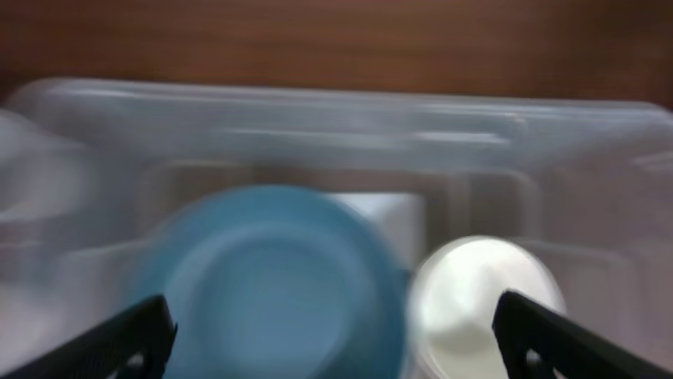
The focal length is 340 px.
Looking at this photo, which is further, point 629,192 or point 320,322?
point 629,192

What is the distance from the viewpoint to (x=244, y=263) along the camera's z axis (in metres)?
0.277

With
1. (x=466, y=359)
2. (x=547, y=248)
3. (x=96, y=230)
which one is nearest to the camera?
(x=96, y=230)

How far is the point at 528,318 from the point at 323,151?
0.732 feet

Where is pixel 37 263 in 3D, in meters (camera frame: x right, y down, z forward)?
(-0.175, 0.043, 0.196)

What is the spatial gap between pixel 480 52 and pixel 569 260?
0.232 meters

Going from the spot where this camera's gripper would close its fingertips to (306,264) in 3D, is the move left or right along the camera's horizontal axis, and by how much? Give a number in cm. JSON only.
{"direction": "left", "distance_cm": 2.5}

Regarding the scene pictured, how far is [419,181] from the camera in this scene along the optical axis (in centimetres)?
33.0

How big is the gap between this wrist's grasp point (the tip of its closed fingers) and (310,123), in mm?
155

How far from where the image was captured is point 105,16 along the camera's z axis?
325 mm

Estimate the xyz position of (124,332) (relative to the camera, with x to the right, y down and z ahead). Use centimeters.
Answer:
(-4.7, 3.1, 7.4)

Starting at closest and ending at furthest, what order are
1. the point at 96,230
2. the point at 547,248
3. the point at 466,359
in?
the point at 96,230 → the point at 466,359 → the point at 547,248

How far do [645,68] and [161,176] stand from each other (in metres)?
0.521

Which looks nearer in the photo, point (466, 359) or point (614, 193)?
point (466, 359)

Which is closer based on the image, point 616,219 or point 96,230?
point 96,230

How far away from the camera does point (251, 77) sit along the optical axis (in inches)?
12.96

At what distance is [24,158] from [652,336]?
0.528 meters

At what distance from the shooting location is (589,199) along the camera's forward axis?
13.69 inches

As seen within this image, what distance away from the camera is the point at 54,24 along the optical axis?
1.038 feet

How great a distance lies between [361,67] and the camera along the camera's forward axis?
343mm

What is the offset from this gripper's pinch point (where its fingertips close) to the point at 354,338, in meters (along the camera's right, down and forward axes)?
(0.015, 0.085, 0.179)

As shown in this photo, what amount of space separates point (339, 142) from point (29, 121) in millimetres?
186

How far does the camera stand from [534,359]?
0.081 metres

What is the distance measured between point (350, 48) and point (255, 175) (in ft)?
0.524

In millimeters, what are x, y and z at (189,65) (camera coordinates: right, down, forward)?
(-142, -119, 325)

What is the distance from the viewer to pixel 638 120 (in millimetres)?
213

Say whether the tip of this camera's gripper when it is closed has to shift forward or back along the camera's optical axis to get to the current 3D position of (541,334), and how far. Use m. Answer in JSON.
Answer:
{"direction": "back", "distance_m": 0.020}
